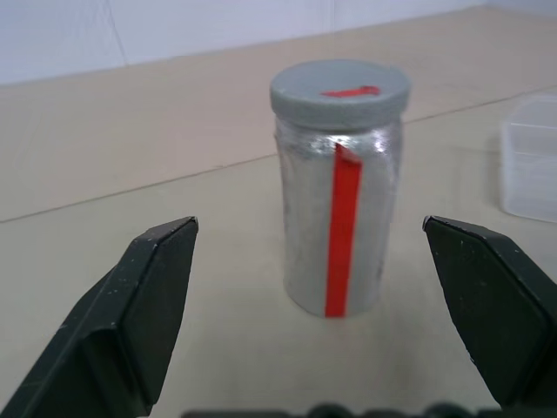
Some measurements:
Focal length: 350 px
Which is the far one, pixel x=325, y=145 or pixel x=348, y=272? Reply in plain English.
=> Of pixel x=325, y=145 and pixel x=348, y=272, the one farther from the camera is pixel x=348, y=272.
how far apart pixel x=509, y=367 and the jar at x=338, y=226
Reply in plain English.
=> The distance separating pixel x=509, y=367 and the jar at x=338, y=226 is roughly 72mm.
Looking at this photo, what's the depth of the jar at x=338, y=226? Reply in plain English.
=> Along the camera's viewing axis, the jar at x=338, y=226 is 130mm out.
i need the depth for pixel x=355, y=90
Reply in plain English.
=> Pixel x=355, y=90 sits 111mm from the camera.
